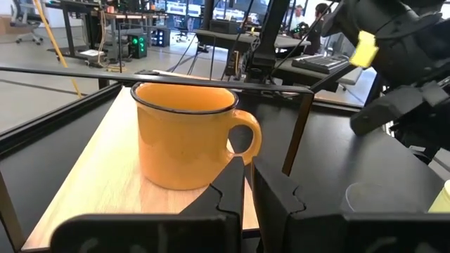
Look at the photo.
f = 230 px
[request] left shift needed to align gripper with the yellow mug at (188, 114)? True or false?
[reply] True.
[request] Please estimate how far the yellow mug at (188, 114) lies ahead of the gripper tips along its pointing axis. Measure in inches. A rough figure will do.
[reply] 4
